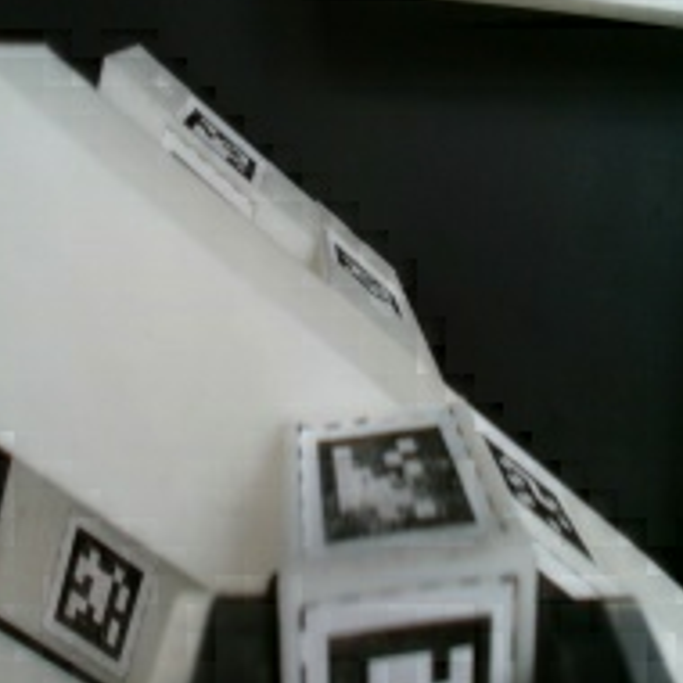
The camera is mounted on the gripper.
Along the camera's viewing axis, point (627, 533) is 21.1 cm out.
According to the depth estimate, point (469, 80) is 18.7 cm from the camera.
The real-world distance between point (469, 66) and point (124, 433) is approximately 12.9 cm.
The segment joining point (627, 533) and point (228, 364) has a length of 16.9 cm.
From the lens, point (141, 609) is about 17.1 cm away.
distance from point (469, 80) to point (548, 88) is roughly 2.7 cm
